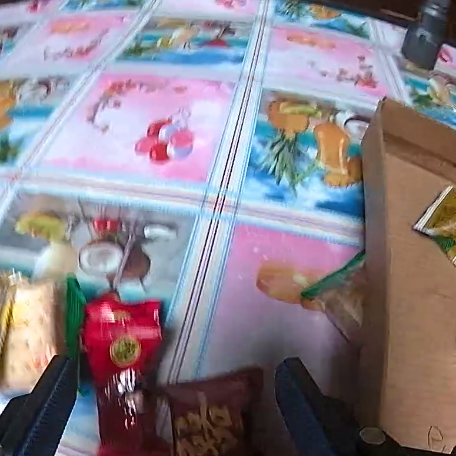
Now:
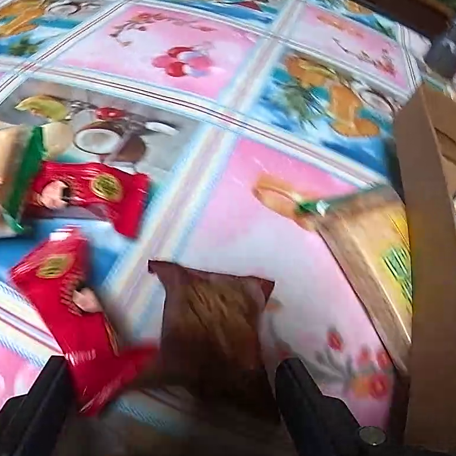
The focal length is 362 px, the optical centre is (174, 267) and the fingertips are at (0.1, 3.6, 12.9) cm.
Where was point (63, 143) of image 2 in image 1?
[70, 267]
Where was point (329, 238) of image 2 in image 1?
[332, 314]
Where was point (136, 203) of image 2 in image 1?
[153, 338]
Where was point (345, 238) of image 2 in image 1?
[343, 312]
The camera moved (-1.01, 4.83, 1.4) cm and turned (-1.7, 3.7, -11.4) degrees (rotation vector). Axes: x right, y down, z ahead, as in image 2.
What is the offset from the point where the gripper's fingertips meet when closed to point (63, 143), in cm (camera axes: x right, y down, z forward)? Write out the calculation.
Same point in image 1: (70, 267)
Lens distortion: too large to triangulate
Depth ≈ 18.0 cm
Right of the camera ≈ -6.0 cm
Down from the camera ≈ -6.7 cm
From the fingertips = (right, down, depth) - fingertips = (-6.0, -6.7, 18.0) - (0.1, 3.6, 12.9) = (-6.1, -10.3, 5.1) cm
Between the fingers? no
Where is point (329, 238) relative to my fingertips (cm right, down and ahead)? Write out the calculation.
Same point in image 1: (332, 314)
Lens distortion: too large to triangulate
Depth ≈ 15.9 cm
Right of the camera ≈ 7.3 cm
Down from the camera ≈ -1.4 cm
From the fingertips = (right, down, depth) - fingertips = (7.3, -1.4, 15.9) - (0.1, 3.6, 12.9) = (7.2, -5.0, 3.0) cm
Between the fingers? no
